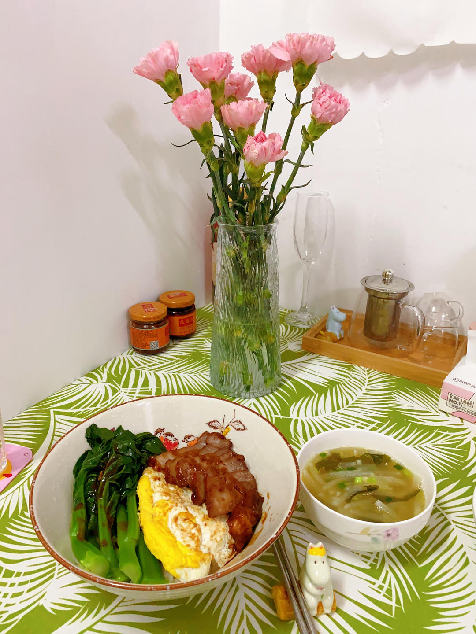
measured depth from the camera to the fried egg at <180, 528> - 54.5 cm.
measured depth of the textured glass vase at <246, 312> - 75.4 cm.
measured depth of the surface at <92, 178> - 78.5 cm.
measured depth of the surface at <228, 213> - 71.8 cm.
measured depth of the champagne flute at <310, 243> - 92.8 cm.
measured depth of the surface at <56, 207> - 74.5 cm.
